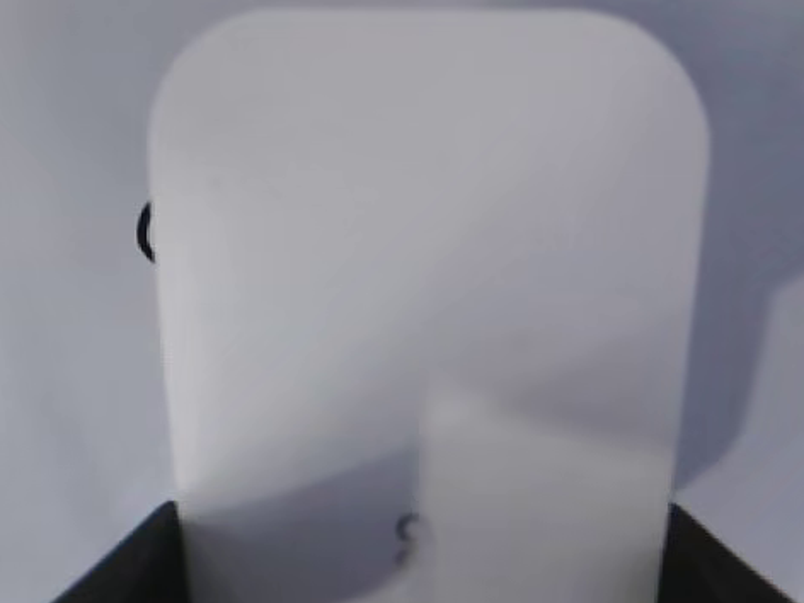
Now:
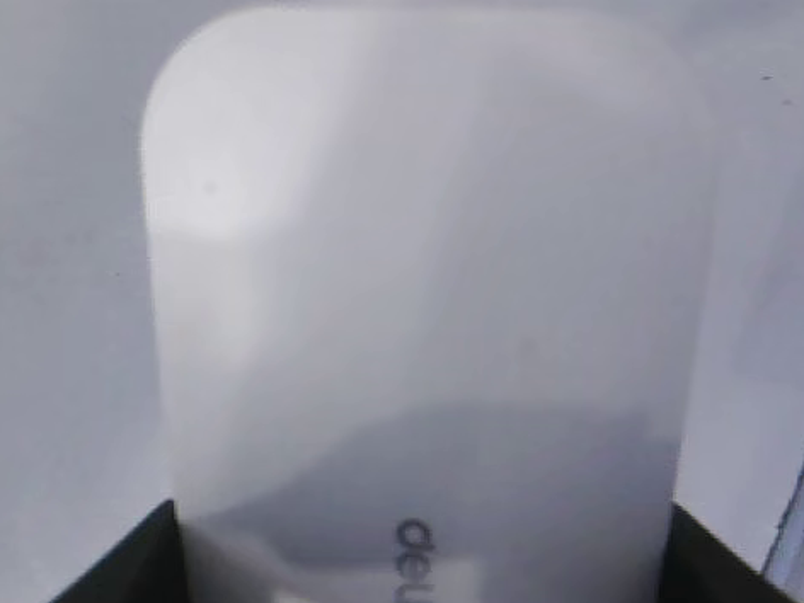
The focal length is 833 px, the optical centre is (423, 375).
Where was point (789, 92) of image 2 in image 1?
out of view
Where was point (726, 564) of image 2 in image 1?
on the gripper
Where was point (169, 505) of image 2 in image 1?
on the gripper
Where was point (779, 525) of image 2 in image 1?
out of view
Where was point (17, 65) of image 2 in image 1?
out of view
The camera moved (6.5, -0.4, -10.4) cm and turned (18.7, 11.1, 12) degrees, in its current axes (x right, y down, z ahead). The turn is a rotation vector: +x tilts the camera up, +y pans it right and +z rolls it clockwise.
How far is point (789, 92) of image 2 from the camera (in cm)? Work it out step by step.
Same point in image 1: out of view, so can't triangulate
Depth ~ 28.1 cm
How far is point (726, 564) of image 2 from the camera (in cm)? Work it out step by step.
Same point in image 1: it moves with the camera, so can't triangulate
Depth ~ 9.6 cm
